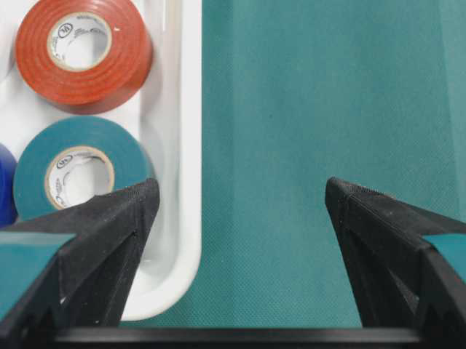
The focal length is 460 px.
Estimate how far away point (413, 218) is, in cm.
11.8
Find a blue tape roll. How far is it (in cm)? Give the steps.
Position in the image: (75, 139)
Endpoints: (13, 181), (136, 139)
Size in pixels = √((136 − 13)² + (181 − 139)²) = 130 px
True size ≈ 6.8 cm
Depth = focal length × true size ÷ size in pixels = 460 × 6.8 ÷ 130 = 24.1 cm
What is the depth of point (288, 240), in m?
0.246
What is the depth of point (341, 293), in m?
0.238
